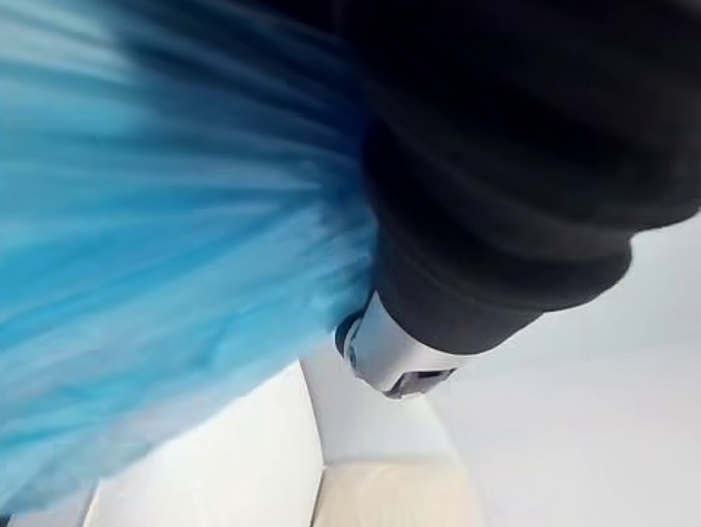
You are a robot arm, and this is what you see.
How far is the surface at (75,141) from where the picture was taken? 9.7cm
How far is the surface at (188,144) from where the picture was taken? 9.5cm
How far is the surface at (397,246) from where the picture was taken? 9.1cm
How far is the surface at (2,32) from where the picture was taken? 11.9cm
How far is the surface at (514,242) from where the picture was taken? 8.9cm
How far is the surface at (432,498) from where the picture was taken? 83.4cm
